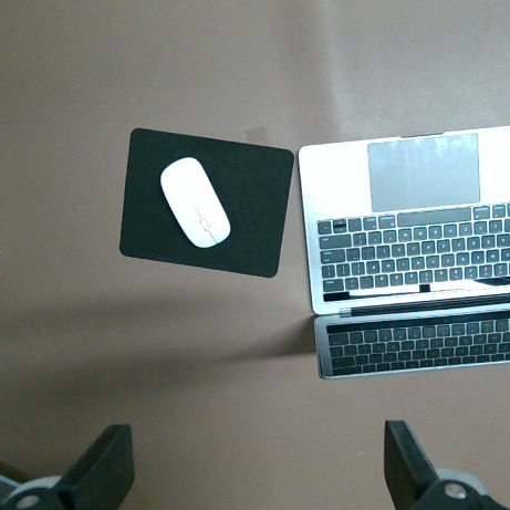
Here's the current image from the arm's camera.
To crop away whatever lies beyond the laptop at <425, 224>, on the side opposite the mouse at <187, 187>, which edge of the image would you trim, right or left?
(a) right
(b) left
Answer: (a)
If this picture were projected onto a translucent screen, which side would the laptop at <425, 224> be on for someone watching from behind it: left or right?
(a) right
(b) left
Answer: (b)
